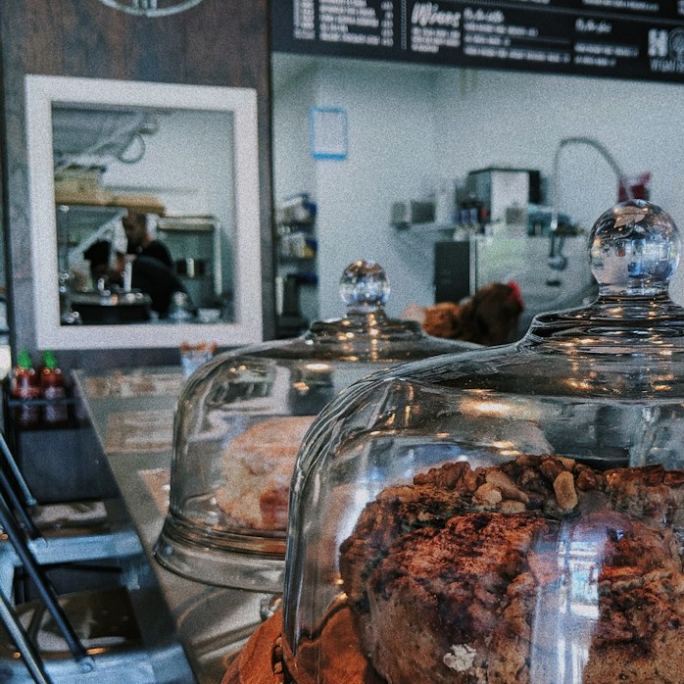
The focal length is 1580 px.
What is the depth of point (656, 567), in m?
0.741
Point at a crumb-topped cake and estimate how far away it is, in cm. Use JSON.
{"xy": [544, 601], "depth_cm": 73.8}
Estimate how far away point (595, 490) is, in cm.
75.8
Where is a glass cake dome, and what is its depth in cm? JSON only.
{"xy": [269, 432], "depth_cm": 99.0}
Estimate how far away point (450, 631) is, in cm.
74.3
